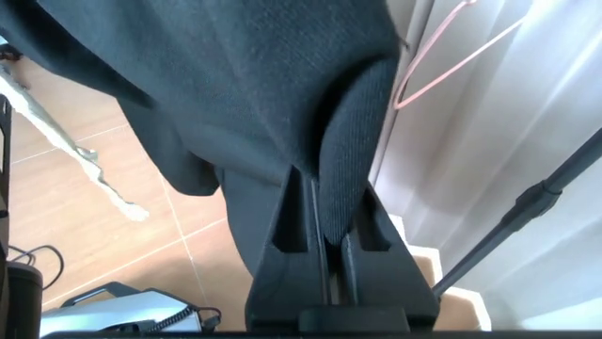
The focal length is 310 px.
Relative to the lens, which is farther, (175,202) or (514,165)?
(175,202)

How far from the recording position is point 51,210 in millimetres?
1277

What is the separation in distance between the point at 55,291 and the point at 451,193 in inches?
57.05

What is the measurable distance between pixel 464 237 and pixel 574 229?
1.160 ft

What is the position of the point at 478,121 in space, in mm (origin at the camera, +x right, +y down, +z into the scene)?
(458, -128, 768)

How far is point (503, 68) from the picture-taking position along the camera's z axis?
64.9 cm

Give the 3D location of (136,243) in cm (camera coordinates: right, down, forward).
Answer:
(-65.0, 29.0, 120.0)

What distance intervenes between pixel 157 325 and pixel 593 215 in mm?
1087

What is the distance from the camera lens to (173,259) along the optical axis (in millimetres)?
1175

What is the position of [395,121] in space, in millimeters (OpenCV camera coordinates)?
(328, -167, 1033)

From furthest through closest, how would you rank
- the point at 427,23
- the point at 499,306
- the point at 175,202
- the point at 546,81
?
the point at 175,202
the point at 499,306
the point at 427,23
the point at 546,81

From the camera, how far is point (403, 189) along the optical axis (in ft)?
3.967

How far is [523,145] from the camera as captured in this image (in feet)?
2.327

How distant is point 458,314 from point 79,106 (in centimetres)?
210.6

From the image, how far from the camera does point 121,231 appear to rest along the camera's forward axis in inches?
48.45

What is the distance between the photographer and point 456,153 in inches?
34.62

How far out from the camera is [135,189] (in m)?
1.359

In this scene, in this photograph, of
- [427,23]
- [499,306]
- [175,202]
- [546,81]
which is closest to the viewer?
[546,81]

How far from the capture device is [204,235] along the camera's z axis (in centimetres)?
126.8

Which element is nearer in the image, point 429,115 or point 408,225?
point 429,115

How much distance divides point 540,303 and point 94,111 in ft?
6.948

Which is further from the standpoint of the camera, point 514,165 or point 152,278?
point 152,278

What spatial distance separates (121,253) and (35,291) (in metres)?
0.848
